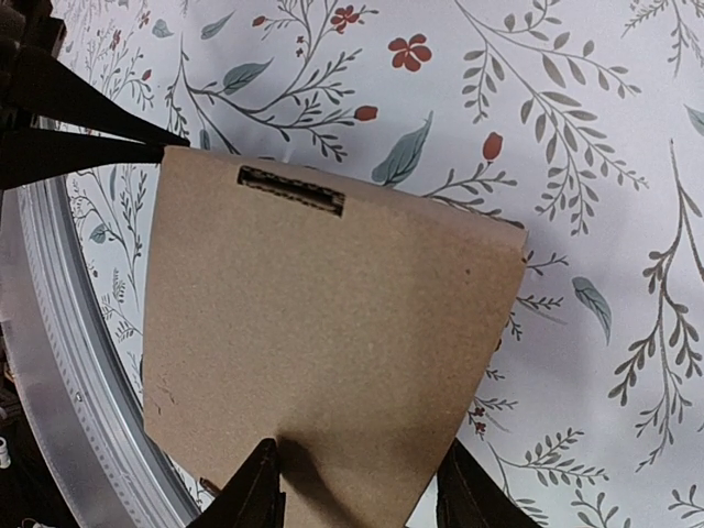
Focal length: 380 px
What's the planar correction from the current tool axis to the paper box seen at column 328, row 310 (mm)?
left: 7, up: 43
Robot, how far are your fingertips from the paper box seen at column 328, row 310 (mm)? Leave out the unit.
44
